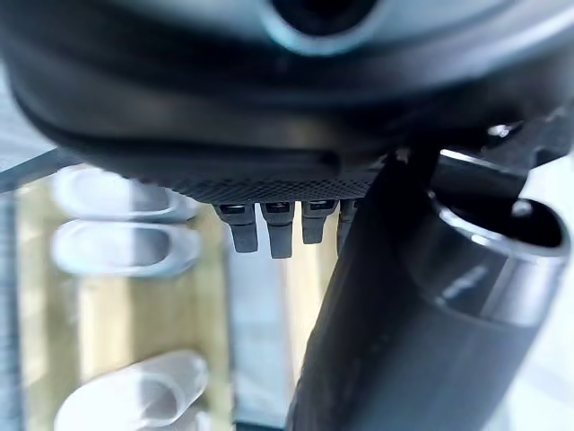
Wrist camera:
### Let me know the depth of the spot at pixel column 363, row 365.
Seen from the camera, the spot at pixel column 363, row 365 lies at a depth of 6.3 centimeters.

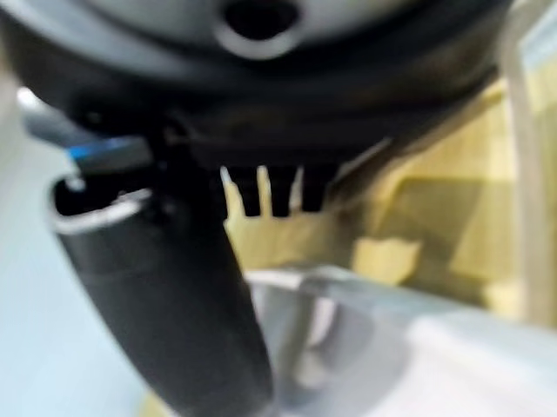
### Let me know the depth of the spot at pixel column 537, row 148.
Seen from the camera, the spot at pixel column 537, row 148 lies at a depth of 6.7 centimeters.

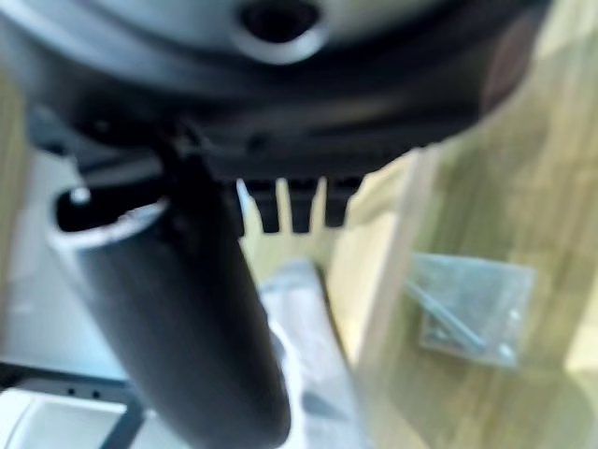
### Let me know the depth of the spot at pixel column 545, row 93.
Seen from the camera, the spot at pixel column 545, row 93 lies at a depth of 24.3 centimeters.

